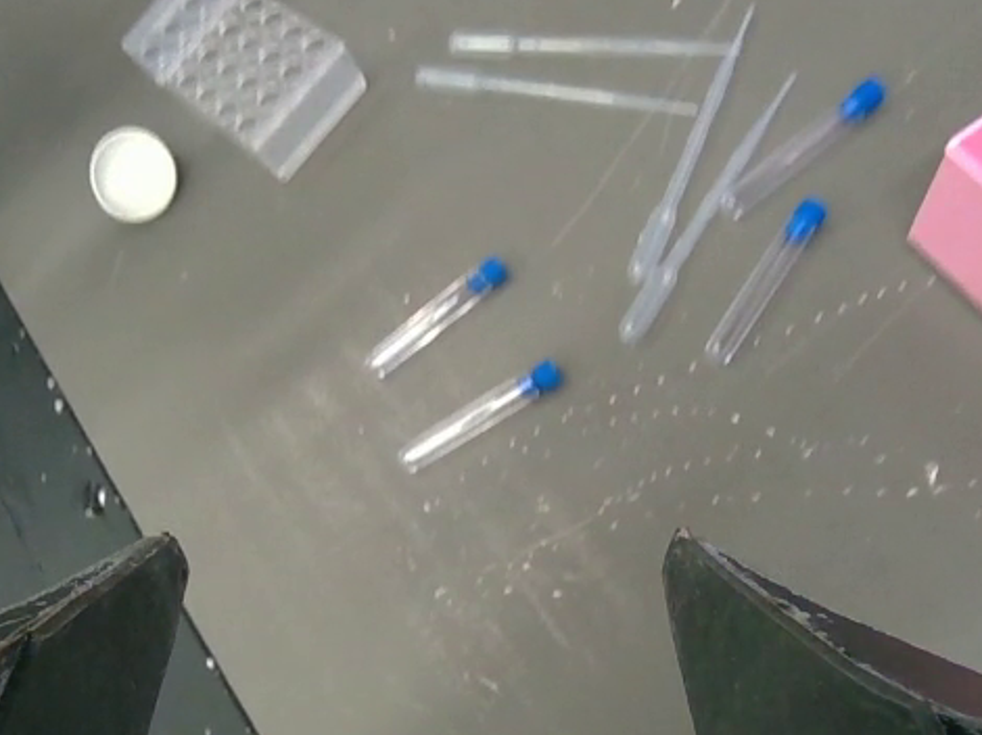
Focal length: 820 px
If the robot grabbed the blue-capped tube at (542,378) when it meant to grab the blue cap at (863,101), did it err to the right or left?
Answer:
left
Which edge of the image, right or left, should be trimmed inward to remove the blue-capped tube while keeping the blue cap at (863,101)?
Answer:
left
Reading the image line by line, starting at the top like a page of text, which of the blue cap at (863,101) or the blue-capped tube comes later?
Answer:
the blue-capped tube
